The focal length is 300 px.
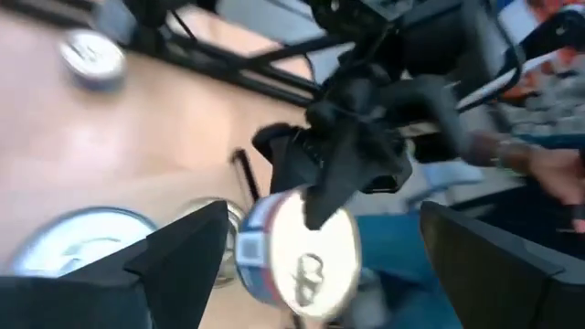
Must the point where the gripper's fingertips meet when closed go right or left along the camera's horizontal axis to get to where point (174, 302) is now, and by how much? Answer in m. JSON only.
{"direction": "left", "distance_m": 0.039}

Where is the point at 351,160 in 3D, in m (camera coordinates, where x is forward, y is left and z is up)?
(0.198, -0.038, 0.005)

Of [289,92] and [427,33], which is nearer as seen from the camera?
[427,33]

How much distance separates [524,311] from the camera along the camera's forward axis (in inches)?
2.52

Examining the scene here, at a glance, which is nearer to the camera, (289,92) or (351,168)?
(351,168)

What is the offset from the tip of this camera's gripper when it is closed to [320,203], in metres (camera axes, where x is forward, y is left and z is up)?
(0.083, -0.006, -0.004)

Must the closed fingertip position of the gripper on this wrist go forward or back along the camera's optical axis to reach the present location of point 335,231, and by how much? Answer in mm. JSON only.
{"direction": "forward", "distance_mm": 97}

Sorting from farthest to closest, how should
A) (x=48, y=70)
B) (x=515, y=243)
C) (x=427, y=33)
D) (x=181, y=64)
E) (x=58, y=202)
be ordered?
(x=181, y=64) > (x=48, y=70) > (x=58, y=202) > (x=427, y=33) > (x=515, y=243)

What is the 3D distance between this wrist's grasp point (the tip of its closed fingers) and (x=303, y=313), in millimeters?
92

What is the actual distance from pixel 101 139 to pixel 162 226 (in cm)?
24.1

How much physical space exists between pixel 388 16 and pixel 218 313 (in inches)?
12.26

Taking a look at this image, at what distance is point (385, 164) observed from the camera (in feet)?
0.67

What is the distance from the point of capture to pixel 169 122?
0.51m

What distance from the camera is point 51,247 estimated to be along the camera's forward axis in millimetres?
172

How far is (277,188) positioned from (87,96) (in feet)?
1.34

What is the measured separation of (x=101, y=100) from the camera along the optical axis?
1.552 ft

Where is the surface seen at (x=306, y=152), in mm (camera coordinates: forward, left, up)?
(269, -11, 15)

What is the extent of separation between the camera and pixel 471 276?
80 millimetres

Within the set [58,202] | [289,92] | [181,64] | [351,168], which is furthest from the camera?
[289,92]

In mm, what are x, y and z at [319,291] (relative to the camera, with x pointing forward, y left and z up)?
(185, -15, -77)

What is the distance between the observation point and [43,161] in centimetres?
40.0

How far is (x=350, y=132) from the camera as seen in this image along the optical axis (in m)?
0.20

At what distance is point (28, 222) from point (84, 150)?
117 millimetres

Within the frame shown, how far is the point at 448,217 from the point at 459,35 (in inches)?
7.20

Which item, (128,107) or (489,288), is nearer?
(489,288)

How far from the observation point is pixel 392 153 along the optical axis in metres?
0.20

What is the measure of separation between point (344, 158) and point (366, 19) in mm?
131
